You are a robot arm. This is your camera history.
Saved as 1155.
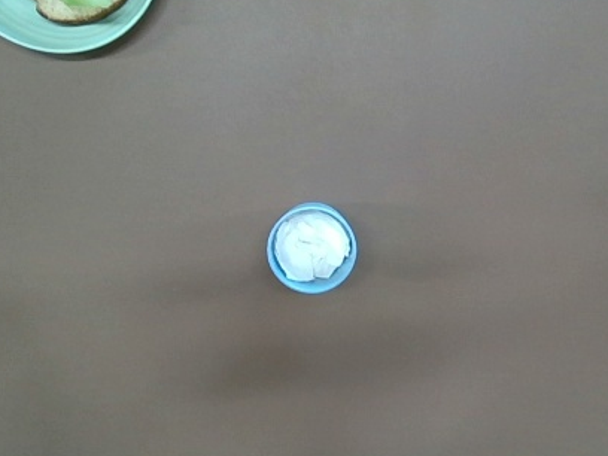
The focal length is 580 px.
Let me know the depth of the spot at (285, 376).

64.8 cm

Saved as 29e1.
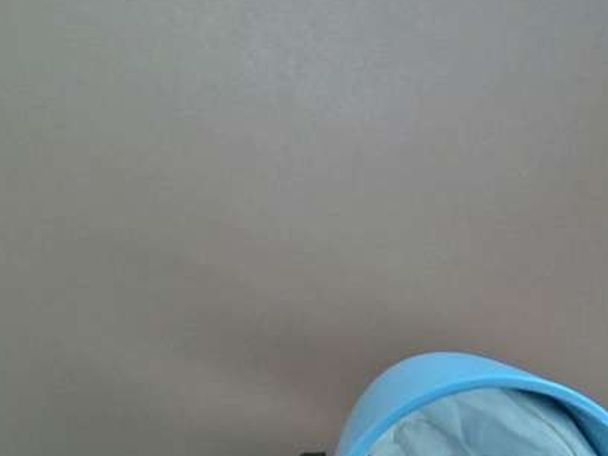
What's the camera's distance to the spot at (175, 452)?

33.9 cm

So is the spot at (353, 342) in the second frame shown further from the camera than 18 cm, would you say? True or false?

true

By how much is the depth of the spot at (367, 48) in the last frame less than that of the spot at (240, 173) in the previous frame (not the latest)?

29.5 cm

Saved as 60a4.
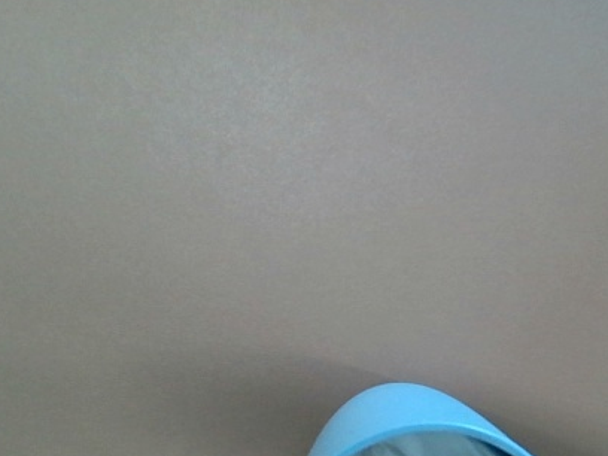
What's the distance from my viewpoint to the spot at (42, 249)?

25.4 cm

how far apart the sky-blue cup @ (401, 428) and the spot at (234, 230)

11.7 cm

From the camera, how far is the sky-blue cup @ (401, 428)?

16.3 cm

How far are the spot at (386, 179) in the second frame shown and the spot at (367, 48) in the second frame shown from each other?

7.0 cm

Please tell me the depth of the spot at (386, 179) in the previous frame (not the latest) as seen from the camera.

31.7 cm

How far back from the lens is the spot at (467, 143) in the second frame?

31.1 cm

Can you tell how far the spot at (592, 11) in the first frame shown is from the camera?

56.8 cm

